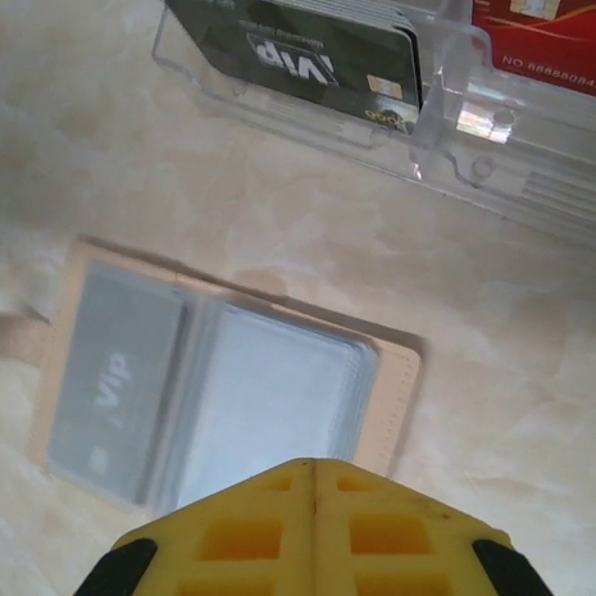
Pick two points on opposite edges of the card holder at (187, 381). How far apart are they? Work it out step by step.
Real size ≈ 9.7 cm
Opposite edges: (146, 510), (214, 280)
Size in the image = √((214 − 146)² + (510 − 280)²) = 240 px
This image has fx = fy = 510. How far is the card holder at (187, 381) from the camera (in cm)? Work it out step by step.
Depth = focal length × real size / size in the image = 510 × 9.7 / 240 = 20.6 cm
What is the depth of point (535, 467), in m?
0.162
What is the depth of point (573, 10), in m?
0.111
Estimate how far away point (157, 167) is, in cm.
21.1
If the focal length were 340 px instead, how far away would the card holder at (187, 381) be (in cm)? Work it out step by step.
Depth = focal length × real size / size in the image = 340 × 9.7 / 240 = 13.7 cm
